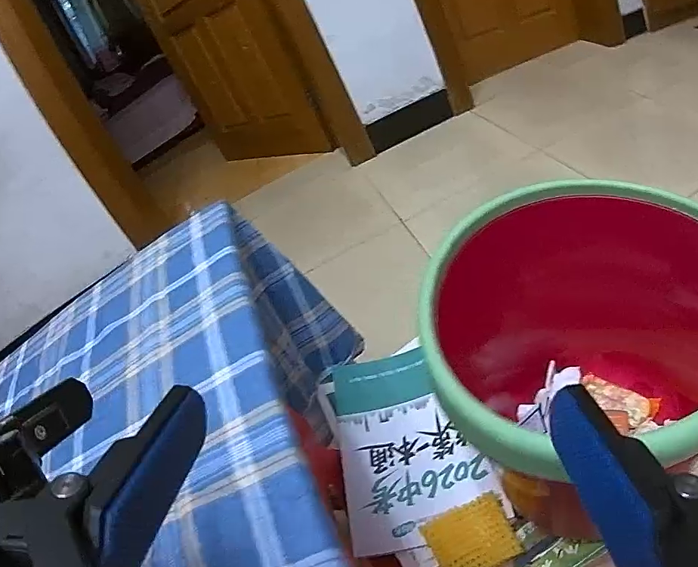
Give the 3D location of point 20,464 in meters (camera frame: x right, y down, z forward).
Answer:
(-0.092, 0.051, 0.098)

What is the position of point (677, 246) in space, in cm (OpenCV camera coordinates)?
(25.7, -2.7, 29.8)

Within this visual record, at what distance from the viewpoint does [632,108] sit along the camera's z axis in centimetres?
127.0

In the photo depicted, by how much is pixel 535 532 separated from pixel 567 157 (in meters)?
1.15

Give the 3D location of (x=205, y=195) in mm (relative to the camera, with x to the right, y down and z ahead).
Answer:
(-701, -420, 2160)

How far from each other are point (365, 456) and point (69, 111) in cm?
148.3

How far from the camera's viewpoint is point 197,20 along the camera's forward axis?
5.593 ft

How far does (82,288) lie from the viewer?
5.560ft

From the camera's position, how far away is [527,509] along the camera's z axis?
337mm

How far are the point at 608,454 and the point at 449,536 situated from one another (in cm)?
39.7

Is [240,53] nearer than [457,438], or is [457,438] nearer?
[457,438]

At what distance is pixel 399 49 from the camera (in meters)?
1.50

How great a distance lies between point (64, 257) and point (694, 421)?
192.9 centimetres

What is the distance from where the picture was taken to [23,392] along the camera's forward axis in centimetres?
42.1

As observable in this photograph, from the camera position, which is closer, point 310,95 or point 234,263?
point 234,263

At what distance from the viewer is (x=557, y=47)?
1836mm

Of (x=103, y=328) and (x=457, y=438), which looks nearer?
(x=103, y=328)

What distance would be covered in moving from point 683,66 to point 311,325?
1802 mm

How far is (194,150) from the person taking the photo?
2.85 m

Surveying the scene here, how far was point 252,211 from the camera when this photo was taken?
5.880 ft

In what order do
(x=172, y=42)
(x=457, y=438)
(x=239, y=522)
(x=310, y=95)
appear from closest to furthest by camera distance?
(x=239, y=522) → (x=457, y=438) → (x=310, y=95) → (x=172, y=42)

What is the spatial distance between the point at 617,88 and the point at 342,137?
1.05m

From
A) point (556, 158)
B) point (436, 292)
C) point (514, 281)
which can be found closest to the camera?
point (436, 292)
